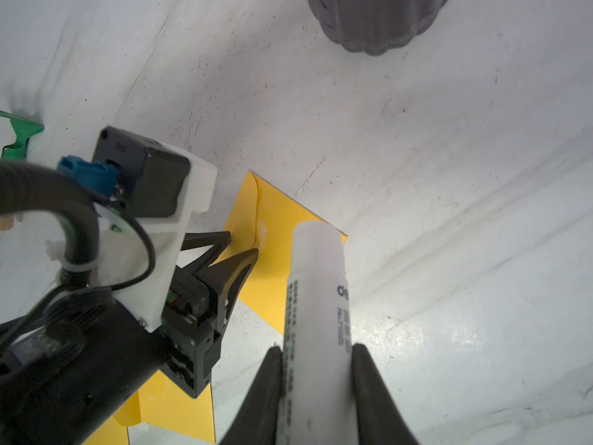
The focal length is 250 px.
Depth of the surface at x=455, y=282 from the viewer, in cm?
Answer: 18.3 cm
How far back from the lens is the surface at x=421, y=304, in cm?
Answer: 19.4 cm
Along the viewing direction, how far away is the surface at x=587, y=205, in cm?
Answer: 14.9 cm
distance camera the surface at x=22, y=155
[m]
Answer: 0.368 m
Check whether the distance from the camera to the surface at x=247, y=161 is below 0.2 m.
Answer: no
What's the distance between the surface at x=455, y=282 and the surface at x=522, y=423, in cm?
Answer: 10.6 cm
